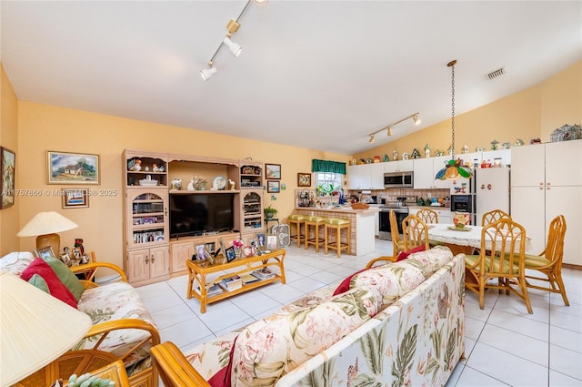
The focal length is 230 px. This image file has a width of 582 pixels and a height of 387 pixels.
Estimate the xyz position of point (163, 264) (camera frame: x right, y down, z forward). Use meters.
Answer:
(-1.92, 1.06, 3.42)

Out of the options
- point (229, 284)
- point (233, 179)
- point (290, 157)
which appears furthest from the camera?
point (290, 157)

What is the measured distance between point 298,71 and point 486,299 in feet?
11.9

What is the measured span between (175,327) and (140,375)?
0.97m

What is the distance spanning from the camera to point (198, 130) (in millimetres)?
4195

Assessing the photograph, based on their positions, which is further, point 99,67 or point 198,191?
point 198,191

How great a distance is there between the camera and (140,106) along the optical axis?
10.6ft

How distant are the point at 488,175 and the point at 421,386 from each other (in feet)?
15.3

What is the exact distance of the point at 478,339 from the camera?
2.01 m

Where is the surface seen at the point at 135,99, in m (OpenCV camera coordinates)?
(-2.08, -1.26, 3.06)

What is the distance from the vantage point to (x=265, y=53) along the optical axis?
2578 millimetres

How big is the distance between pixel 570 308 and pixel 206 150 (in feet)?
17.6

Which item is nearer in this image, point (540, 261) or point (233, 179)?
point (540, 261)

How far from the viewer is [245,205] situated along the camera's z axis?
4566mm

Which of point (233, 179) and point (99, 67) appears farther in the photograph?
point (233, 179)

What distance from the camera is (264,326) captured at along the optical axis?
0.82 metres

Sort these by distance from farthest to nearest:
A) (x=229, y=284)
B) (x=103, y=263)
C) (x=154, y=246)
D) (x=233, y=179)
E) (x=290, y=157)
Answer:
(x=290, y=157)
(x=233, y=179)
(x=154, y=246)
(x=229, y=284)
(x=103, y=263)

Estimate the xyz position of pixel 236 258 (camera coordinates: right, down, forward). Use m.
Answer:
(-0.69, 0.82, 2.91)

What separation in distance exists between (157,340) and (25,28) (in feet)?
9.09

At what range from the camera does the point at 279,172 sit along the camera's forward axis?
17.9 ft

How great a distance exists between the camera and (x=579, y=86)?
3.92 m

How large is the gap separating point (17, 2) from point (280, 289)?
3.61 meters

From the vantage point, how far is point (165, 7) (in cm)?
189
